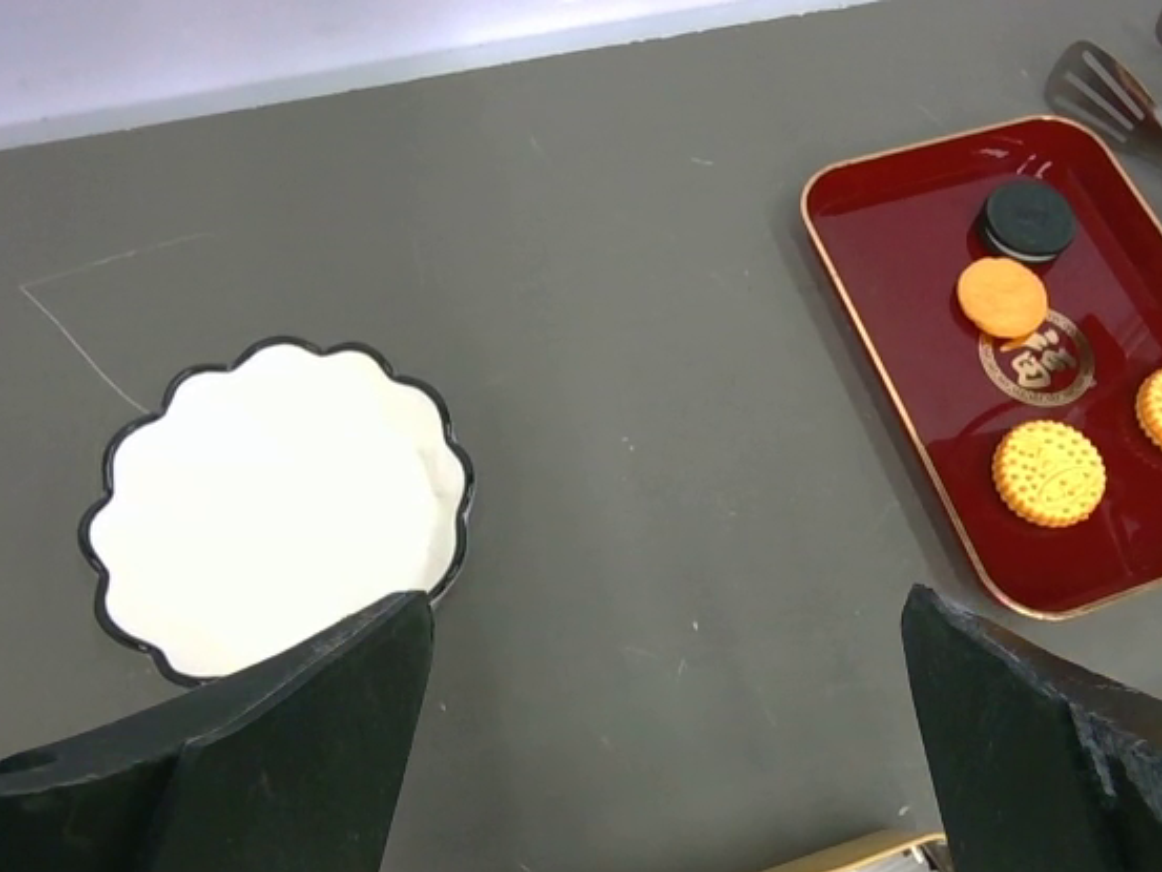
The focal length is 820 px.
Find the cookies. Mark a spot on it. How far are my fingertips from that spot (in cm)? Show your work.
Where the fingertips would meet: at (663, 611), depth ≈ 14.9 cm
Cookies: at (1051, 473), depth ≈ 35.2 cm
Forward = object depth - fingertip depth = 35.2 - 14.9 = 20.3 cm
Right of the fingertips ≈ 16.9 cm
Down from the fingertips ≈ -3.3 cm
Distance = √(forward² + right² + down²) = √(20.3² + 16.9² + (-3.3)²) = 26.6 cm
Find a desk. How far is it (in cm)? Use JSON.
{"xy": [606, 316], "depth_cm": 38.8}
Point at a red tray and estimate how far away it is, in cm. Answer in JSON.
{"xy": [900, 379], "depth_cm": 37.9}
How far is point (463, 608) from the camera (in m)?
0.34
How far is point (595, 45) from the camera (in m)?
0.46
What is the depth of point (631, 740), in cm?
31.9
